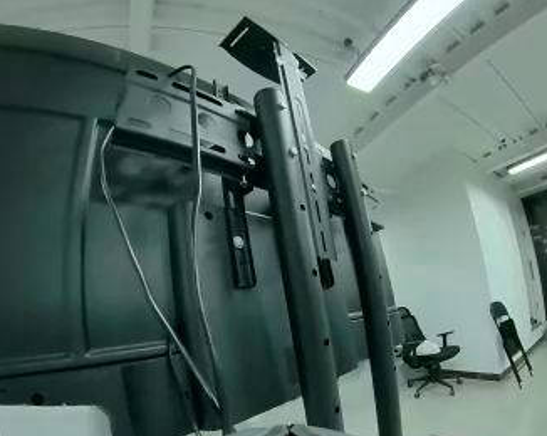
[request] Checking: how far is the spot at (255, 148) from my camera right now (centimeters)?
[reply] 41.6 cm
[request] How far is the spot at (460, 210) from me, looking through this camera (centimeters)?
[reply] 273.1 cm
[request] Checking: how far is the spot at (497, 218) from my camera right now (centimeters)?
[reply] 291.1 cm
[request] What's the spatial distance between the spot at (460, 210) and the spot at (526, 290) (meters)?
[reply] 1.901 m
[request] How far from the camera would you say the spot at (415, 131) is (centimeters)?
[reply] 265.7 cm
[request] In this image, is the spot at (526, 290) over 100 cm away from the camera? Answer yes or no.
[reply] yes
